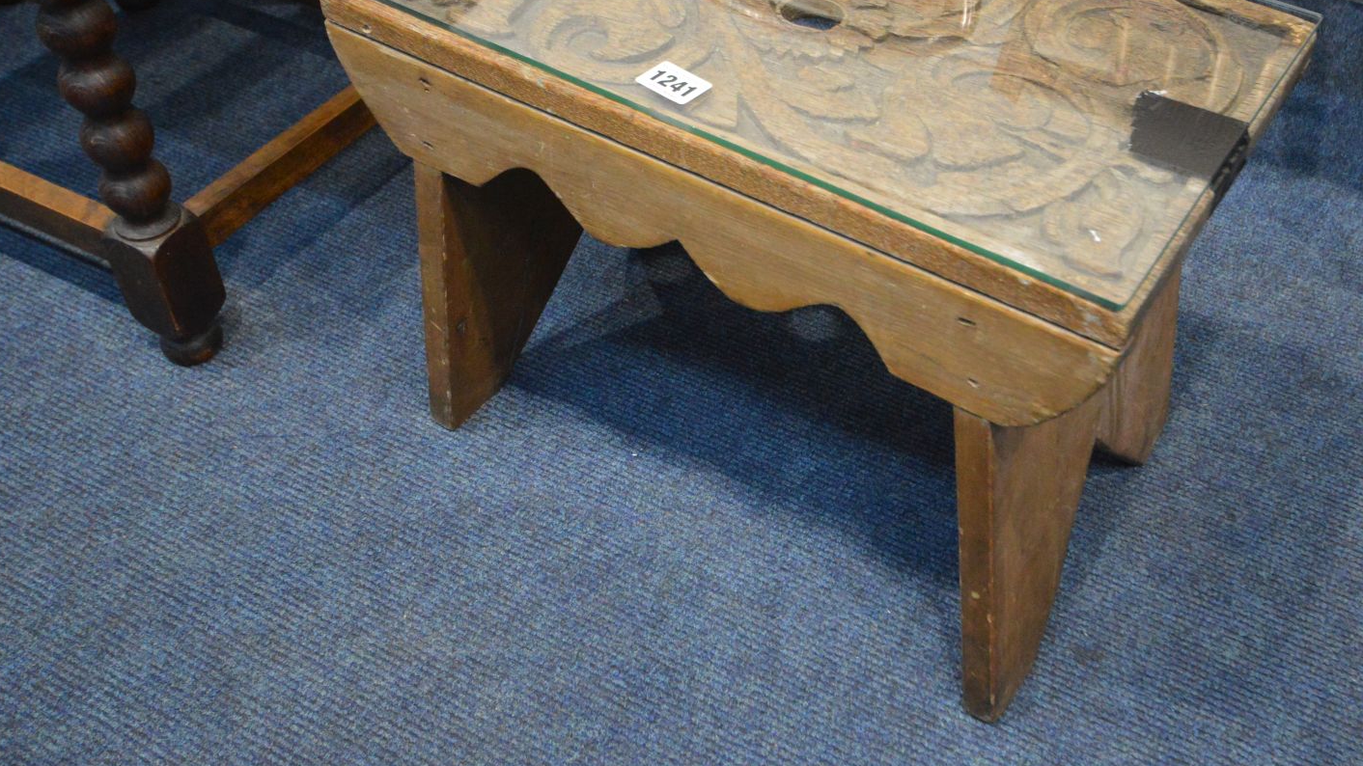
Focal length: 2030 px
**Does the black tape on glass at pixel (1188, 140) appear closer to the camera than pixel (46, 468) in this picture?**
Yes.

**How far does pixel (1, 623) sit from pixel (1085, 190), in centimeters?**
Roughly 56 cm.

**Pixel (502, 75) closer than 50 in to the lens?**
Yes.

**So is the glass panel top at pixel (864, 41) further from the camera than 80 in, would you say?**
No.

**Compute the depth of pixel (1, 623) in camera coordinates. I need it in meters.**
Roughly 0.98 m.

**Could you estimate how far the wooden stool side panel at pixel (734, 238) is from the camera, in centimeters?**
Roughly 87 cm.

